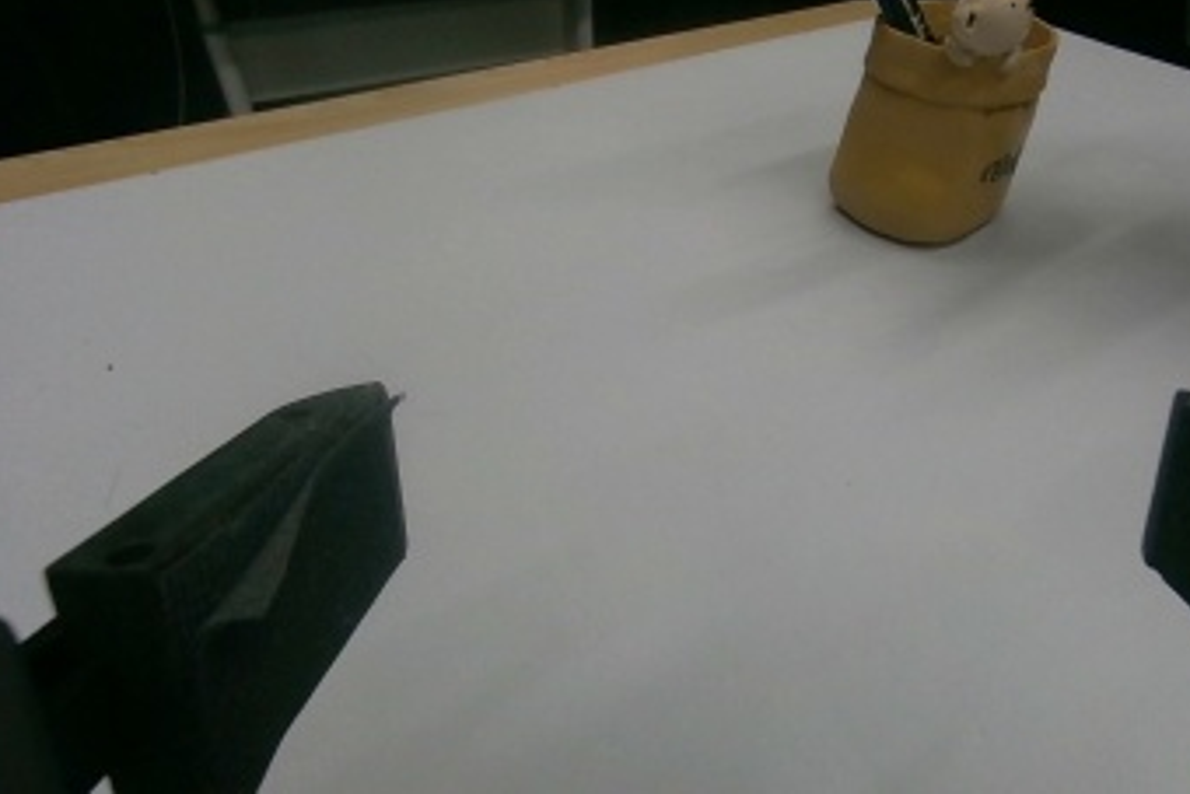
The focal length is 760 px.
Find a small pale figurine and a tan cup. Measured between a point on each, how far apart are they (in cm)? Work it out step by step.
Small pale figurine: pixel (992, 8), depth ≈ 25.4 cm
Tan cup: pixel (939, 113), depth ≈ 28.6 cm
Difference in the image plane ≈ 2.6 cm
Depth difference = 28.6 − 25.4 = 3.2 cm
Total distance = √(difference in the image plane² + depth difference²) = √(2.6² + 3.2²) = 4.1 cm
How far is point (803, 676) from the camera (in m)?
0.174
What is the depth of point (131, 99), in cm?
141.2
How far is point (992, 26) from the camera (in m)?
0.256
